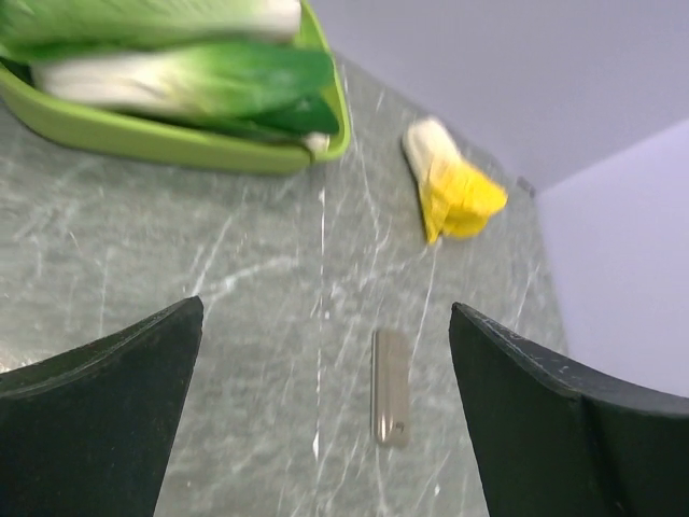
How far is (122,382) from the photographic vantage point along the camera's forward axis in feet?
0.31

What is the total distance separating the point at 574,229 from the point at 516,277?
0.24 meters

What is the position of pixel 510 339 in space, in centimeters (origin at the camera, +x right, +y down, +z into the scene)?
(4.5, 2.1, 11.2)

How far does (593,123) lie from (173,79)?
0.82m

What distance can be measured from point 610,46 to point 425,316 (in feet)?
1.82

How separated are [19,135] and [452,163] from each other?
0.54m

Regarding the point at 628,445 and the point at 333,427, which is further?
the point at 333,427

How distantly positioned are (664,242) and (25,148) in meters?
0.98

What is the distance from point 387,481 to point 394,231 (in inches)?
13.10

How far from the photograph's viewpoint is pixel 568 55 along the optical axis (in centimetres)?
71.2

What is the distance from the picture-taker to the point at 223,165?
44.8 cm

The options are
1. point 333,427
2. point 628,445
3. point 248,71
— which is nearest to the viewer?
point 628,445

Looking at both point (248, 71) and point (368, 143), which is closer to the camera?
point (248, 71)

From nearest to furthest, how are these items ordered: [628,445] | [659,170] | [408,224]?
[628,445]
[408,224]
[659,170]

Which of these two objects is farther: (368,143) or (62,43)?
(368,143)

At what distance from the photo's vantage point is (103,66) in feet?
1.02

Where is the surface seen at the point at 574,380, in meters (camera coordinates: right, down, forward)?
(0.045, 0.023, 0.081)

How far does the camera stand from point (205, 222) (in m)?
0.43

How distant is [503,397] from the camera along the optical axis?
0.339 feet

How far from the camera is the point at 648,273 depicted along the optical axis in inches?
31.13

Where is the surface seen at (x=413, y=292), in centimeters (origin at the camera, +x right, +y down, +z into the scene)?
(10.1, 4.4, 60.0)

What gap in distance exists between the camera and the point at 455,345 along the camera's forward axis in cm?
14.3

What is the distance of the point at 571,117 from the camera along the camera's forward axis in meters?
0.83
